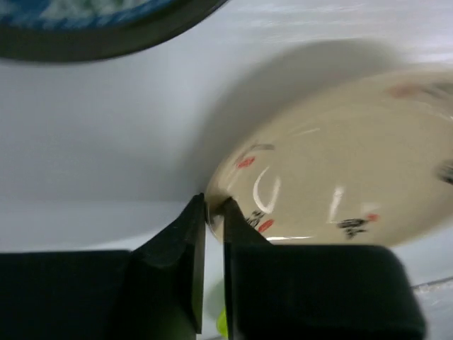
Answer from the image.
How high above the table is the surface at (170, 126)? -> 0.000 m
